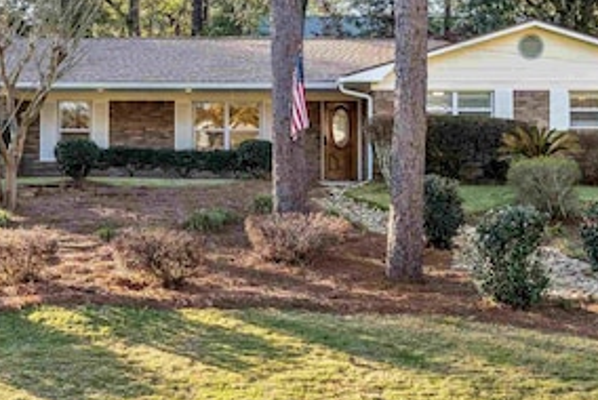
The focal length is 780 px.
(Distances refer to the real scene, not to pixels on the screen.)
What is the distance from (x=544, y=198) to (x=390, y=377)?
758 cm

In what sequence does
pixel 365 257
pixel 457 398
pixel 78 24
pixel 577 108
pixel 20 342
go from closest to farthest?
pixel 457 398
pixel 20 342
pixel 365 257
pixel 78 24
pixel 577 108

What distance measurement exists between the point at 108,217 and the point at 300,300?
494cm

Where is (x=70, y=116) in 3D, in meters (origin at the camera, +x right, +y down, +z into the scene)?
(-6.18, -2.26, 20.84)

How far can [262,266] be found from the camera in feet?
32.3

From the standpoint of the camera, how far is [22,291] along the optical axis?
8591 millimetres

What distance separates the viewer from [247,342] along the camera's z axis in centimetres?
721

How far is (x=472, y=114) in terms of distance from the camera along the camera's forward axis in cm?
1871

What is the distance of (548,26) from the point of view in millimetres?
19299

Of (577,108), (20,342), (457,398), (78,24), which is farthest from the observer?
(577,108)

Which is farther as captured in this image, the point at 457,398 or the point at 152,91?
the point at 152,91

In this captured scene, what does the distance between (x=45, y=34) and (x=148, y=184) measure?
491cm

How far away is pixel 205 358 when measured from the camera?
6.80 meters

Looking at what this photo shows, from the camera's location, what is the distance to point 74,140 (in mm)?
19684

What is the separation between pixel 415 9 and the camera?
8.89 meters

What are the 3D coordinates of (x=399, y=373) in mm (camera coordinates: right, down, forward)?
(816, 1411, 6564)

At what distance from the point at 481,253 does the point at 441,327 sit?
1.27m

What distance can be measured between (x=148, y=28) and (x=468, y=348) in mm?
31262

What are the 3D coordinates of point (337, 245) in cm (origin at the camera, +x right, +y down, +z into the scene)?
(53, 61, 1084)

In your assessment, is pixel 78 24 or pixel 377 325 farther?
pixel 78 24

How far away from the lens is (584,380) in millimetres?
6477

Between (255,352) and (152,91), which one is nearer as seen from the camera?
(255,352)

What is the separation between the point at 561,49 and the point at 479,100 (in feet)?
7.80
